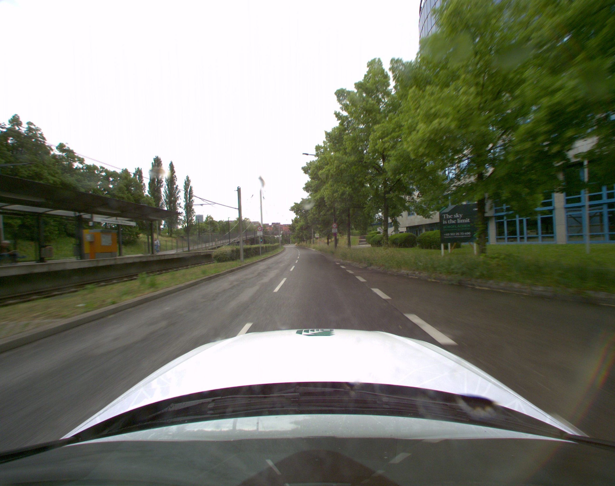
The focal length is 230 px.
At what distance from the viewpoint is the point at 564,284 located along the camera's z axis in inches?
254

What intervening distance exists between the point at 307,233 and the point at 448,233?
48.5m

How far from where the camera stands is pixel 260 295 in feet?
23.3

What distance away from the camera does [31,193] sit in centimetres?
1001

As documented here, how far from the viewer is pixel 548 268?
23.0 feet

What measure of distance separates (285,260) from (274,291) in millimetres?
14694

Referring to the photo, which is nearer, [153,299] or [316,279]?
[153,299]

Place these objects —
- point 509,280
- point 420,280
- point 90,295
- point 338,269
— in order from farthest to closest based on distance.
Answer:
point 338,269 → point 420,280 → point 509,280 → point 90,295

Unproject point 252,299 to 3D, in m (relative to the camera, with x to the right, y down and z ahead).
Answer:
(-1.70, 1.63, 6.60)

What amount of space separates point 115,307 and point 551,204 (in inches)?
1231

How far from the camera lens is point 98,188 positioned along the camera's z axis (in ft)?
141

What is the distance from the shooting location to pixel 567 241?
2007cm

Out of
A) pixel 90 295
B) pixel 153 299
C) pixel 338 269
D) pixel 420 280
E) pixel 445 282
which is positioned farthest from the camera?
pixel 338 269

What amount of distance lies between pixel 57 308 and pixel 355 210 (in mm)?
23742

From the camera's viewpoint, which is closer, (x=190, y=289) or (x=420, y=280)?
(x=190, y=289)

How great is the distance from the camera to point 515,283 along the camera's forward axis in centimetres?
729

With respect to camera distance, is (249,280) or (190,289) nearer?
(190,289)

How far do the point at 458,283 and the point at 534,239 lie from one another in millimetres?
21359

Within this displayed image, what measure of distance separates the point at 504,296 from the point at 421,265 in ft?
13.0

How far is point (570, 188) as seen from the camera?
7.63m

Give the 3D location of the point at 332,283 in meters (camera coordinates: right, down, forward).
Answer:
(0.80, 1.64, 9.02)

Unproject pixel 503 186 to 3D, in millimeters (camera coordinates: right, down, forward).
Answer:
(6704, -1902, 8035)

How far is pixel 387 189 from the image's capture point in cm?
1402
